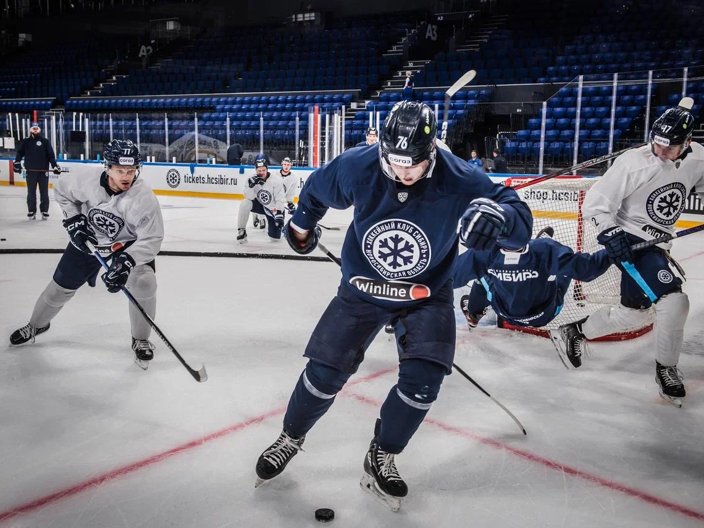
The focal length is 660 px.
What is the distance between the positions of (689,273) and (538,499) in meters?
4.54

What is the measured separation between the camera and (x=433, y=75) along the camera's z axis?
1524cm

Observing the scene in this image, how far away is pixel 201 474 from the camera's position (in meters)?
2.17

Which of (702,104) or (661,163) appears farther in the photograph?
(702,104)

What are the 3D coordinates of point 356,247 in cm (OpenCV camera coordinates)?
(1, -5, 208)

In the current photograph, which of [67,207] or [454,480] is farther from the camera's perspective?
[67,207]

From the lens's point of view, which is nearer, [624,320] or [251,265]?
[624,320]

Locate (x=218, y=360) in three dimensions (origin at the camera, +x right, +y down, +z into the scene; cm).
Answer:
(-68, 49, 336)

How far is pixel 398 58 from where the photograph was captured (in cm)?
1703

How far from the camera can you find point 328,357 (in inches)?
80.0

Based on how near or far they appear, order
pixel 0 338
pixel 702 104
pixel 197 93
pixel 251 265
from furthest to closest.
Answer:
1. pixel 197 93
2. pixel 702 104
3. pixel 251 265
4. pixel 0 338

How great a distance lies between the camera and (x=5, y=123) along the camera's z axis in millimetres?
14984

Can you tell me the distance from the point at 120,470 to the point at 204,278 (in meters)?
3.33

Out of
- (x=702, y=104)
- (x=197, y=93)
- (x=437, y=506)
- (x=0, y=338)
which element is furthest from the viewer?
(x=197, y=93)

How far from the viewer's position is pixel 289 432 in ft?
7.12

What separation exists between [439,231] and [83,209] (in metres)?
2.18

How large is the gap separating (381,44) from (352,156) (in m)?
16.8

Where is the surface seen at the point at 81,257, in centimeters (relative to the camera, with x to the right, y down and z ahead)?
(-138, -3, 339)

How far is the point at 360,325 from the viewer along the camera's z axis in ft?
6.73

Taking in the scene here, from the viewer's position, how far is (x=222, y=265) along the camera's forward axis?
6.07 meters

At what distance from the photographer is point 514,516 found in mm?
1953

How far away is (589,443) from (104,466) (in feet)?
5.69

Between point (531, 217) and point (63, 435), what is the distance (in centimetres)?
186
